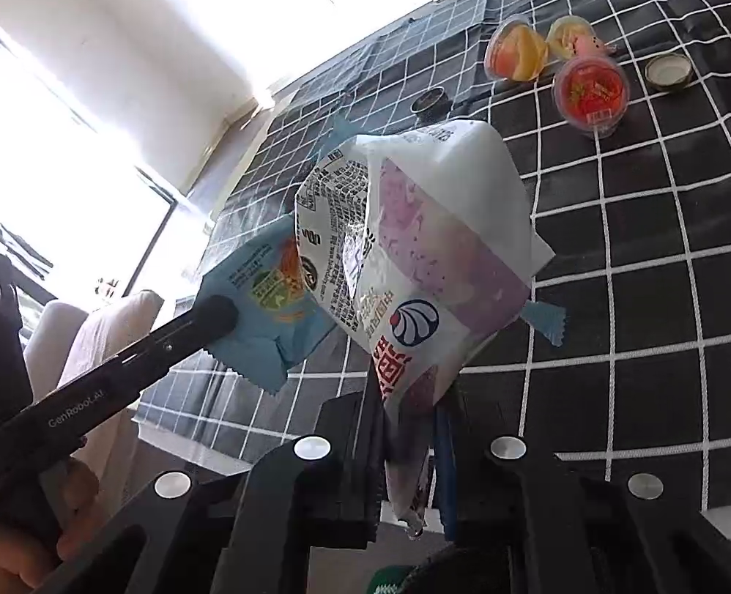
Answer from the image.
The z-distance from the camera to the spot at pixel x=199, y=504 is 7.2 centimetres.
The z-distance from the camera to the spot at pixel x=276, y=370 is 22.0 centimetres.
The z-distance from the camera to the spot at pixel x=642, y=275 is 21.3 centimetres.
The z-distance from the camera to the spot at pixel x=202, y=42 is 271.1 centimetres.
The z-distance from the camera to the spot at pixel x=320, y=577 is 75.4 centimetres.
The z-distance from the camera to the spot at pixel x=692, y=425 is 16.0 centimetres.
